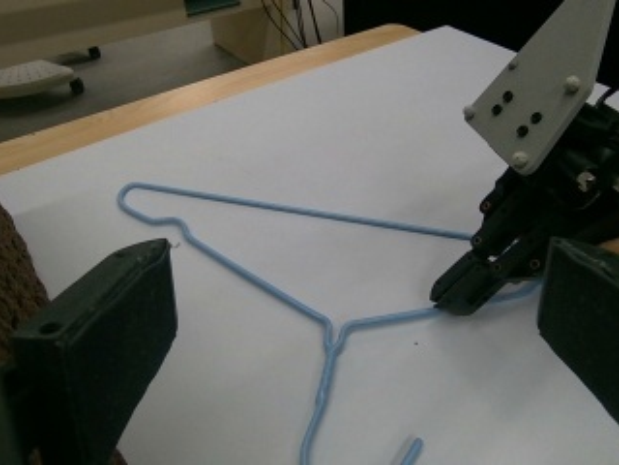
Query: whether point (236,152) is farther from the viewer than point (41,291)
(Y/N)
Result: Y
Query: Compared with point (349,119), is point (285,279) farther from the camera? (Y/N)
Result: N
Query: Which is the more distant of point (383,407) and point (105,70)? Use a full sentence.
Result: For point (383,407) versus point (105,70), the deeper object is point (105,70).
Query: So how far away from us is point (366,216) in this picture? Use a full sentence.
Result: Looking through the camera, point (366,216) is about 33.7 cm away.
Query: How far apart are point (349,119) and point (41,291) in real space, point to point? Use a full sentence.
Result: Point (349,119) and point (41,291) are 31.6 cm apart.
